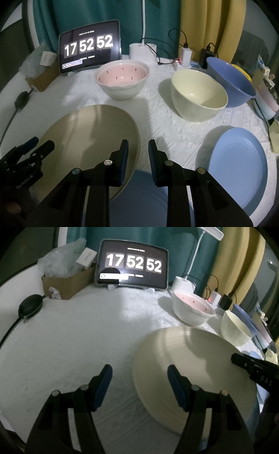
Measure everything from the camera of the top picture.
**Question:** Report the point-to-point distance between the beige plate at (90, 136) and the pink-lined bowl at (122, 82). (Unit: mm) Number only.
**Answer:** 163

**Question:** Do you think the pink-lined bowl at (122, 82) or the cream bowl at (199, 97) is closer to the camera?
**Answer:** cream bowl

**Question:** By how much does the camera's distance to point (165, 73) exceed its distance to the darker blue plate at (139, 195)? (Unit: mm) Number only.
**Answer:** 199

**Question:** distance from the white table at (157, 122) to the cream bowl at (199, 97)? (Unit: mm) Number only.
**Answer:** 126

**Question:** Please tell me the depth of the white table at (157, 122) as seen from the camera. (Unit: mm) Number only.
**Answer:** 198

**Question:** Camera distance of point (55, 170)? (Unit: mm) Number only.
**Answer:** 123

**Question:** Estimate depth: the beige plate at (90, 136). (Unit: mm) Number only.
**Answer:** 175

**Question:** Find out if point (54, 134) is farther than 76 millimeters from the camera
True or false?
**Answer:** True.

